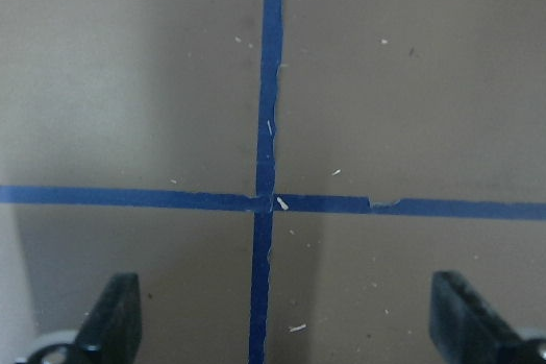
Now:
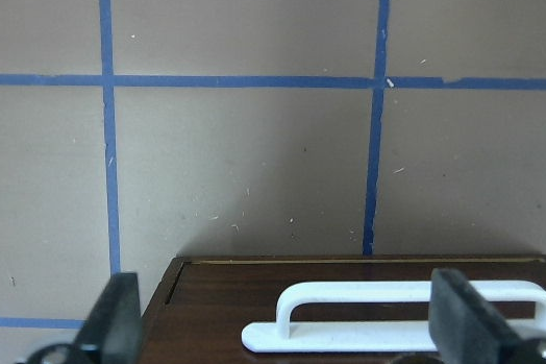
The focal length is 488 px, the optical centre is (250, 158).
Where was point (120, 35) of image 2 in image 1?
out of view
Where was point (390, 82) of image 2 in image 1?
[282, 203]
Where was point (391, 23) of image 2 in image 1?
[282, 110]
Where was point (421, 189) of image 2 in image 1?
[332, 353]
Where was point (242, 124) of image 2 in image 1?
[49, 258]
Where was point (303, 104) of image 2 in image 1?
[143, 232]
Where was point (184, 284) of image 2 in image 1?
out of view
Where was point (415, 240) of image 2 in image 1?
out of view
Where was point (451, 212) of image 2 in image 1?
out of view
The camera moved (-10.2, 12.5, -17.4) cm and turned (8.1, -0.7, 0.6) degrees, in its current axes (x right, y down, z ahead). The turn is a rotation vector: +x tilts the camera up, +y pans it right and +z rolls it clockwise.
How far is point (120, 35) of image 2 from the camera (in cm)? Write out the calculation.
In image 1: out of view, so can't triangulate
Estimated depth ≈ 42.8 cm
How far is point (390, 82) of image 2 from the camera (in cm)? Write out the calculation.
In image 1: (282, 203)
Lens distortion: small
Without the rotation = (282, 203) rotated by (-8.1, 0.7, -0.6) degrees = (290, 274)
Disparity in y = 274 - 82 = 192 px
Pixels from centre = 274 - 158 = 116 px
Depth = (focal length × move down - pixels from centre × move ahead) / disparity = (488 × 12.5 - 116 × (-17.4)) / 192 = (6100 - (-2018.4)) / 192 = 8118.4 / 192 = 42.3 cm
